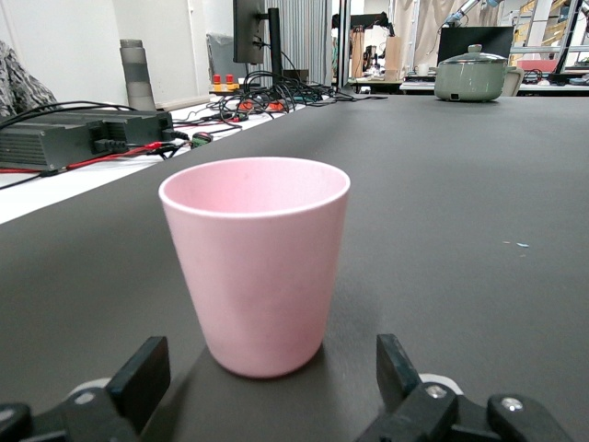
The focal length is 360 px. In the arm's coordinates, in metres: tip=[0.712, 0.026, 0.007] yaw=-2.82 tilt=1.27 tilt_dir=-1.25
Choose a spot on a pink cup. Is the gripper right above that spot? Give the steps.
Pink cup: at (256, 223)
Where the gripper would land: (275, 362)
Error right in the picture: about 0.000 m
Error up in the picture: about -0.025 m, ignoring height (the point only appears above the landing spot because of the viewpoint)
Picture right, in the arm's axes = (cos(yaw), sin(yaw)) = (cos(-2.82), sin(-2.82)) = (-0.949, -0.316)
Picture up, in the arm's axes = (-sin(yaw), cos(yaw)) = (0.316, -0.949)
Move = error right * picture right + error up * picture up = 0.000 * (-0.949, -0.316) + (-0.025) * (0.316, -0.949) = (-0.008, 0.024) m
Target = tip + move = (0.712, 0.026) + (-0.008, 0.024) = (0.704, 0.050) m
Distance to move = sqrt((-0.008)^2 + 0.024^2) = 0.025 m
Lined up (within 0.02 m)? 0.025 >= 0.02, so no
